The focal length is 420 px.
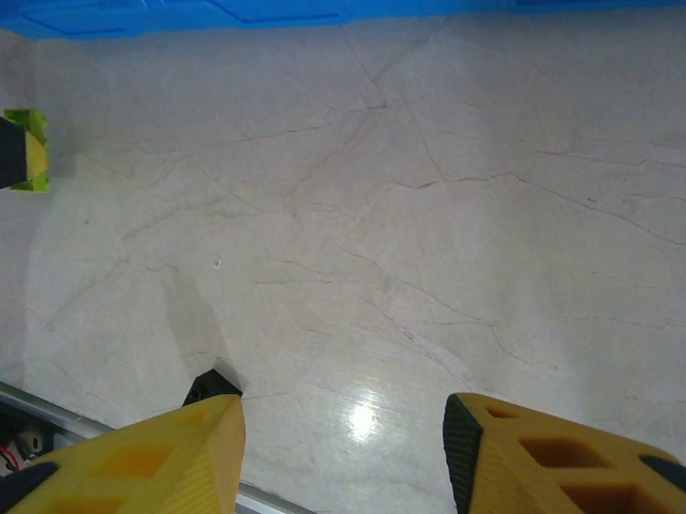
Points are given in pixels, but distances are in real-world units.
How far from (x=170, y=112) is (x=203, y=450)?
0.299 meters

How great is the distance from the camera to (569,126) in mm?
217

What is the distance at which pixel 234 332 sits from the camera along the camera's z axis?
0.309 metres

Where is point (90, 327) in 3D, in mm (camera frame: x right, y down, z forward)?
(-216, 60, 364)

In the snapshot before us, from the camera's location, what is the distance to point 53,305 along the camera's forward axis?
1.247 feet

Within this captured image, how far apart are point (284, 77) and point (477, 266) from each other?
0.562 ft

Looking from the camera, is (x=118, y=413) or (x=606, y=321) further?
(x=118, y=413)

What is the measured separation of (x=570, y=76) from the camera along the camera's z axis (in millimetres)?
215

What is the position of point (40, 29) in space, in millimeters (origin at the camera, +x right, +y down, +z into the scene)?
(-218, -168, 306)

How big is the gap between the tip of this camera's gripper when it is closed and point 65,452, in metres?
0.052

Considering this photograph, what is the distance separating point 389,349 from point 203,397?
0.140 m

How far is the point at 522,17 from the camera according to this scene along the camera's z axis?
221 millimetres

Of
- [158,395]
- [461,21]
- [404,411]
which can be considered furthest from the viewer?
[158,395]

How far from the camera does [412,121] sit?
0.247m

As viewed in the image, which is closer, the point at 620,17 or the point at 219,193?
the point at 620,17

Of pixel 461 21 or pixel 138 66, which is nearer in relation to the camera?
pixel 461 21

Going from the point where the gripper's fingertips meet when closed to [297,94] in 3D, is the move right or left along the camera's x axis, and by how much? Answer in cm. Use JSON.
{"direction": "left", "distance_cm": 2.8}

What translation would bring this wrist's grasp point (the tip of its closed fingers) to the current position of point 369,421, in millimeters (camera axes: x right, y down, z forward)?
(19, 72, 183)

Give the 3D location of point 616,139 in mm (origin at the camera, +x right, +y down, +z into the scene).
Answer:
(141, -60, 210)

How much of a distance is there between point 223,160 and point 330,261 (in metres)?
0.107

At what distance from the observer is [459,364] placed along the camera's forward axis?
25.0 cm

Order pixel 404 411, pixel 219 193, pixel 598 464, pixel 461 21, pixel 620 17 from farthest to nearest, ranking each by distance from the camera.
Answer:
1. pixel 219 193
2. pixel 404 411
3. pixel 461 21
4. pixel 620 17
5. pixel 598 464

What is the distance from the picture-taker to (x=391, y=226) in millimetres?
258

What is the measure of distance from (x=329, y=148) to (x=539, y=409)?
0.198 m

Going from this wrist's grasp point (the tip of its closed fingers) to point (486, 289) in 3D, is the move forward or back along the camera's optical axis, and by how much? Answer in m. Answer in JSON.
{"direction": "forward", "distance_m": 0.148}

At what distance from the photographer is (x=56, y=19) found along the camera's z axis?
28.6cm

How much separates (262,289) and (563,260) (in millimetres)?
189
